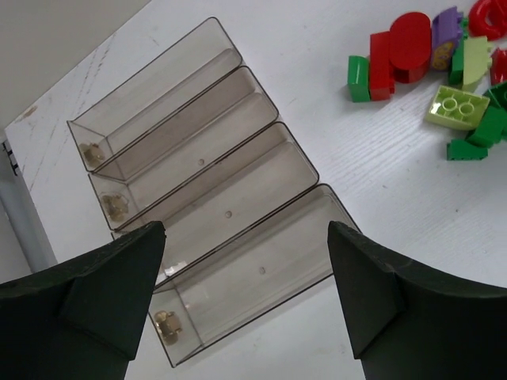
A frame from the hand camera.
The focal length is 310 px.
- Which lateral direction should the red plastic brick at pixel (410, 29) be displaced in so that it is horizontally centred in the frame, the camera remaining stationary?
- Left.
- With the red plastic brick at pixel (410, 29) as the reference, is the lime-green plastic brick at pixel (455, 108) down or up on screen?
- Down.
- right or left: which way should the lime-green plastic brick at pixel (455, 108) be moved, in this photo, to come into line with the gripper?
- Left.
